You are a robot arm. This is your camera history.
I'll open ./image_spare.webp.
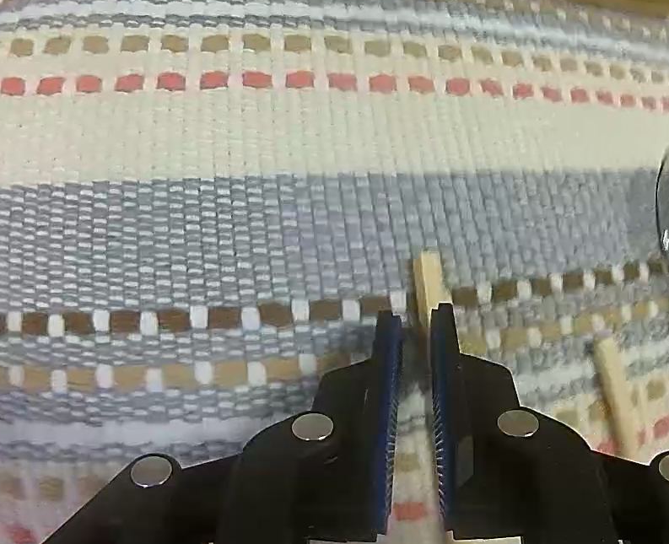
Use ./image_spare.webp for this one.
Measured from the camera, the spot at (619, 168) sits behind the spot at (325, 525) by 9.4 centimeters.
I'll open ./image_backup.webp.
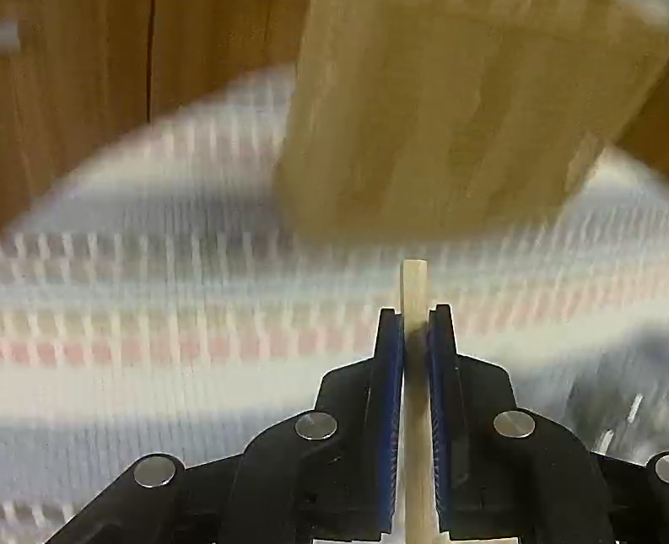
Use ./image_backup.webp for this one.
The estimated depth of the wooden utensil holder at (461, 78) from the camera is 19.5 centimeters.
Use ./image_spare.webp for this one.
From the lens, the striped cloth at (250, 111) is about 14.5 centimeters away.
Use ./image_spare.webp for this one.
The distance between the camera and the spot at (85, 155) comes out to 13.3 centimeters.
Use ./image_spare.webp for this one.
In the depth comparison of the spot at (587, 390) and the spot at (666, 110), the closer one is the spot at (587, 390).
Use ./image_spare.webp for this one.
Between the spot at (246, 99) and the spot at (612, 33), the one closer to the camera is the spot at (246, 99).
